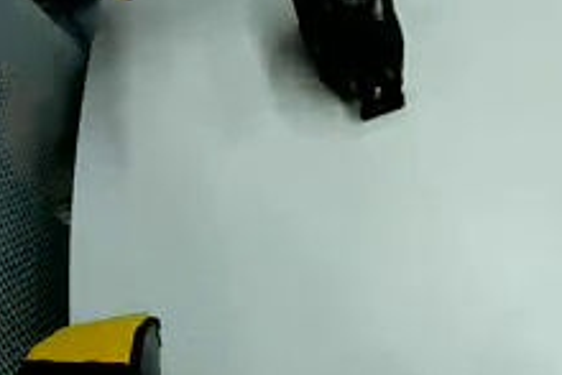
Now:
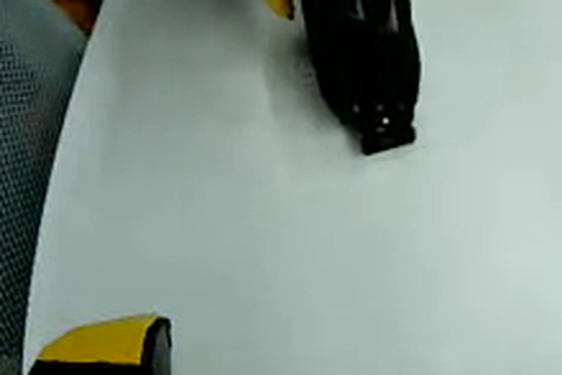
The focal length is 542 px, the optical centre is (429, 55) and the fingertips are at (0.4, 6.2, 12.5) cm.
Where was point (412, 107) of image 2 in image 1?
[401, 78]
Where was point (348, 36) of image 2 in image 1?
[340, 24]
